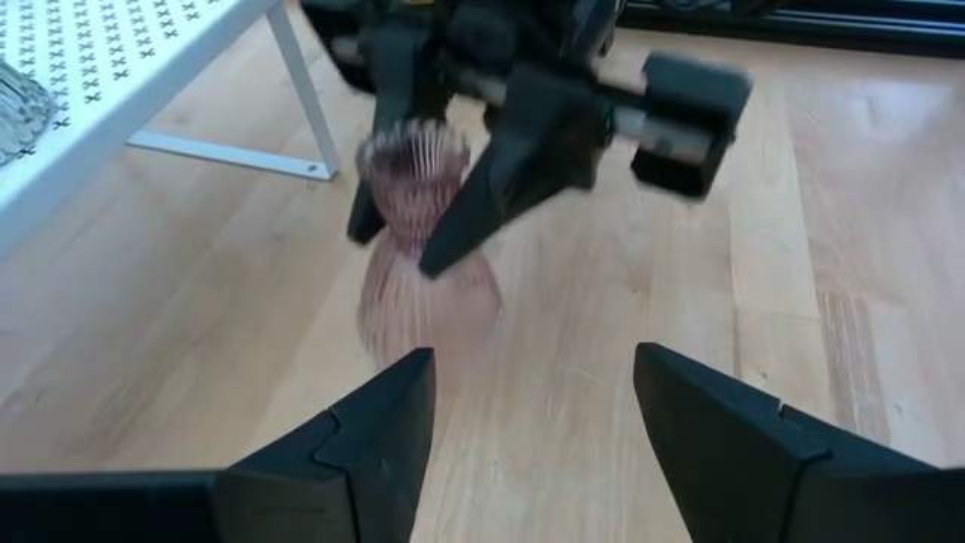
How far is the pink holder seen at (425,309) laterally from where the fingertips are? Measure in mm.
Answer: 32 to the left
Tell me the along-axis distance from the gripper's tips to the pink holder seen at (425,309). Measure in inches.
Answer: 2.6
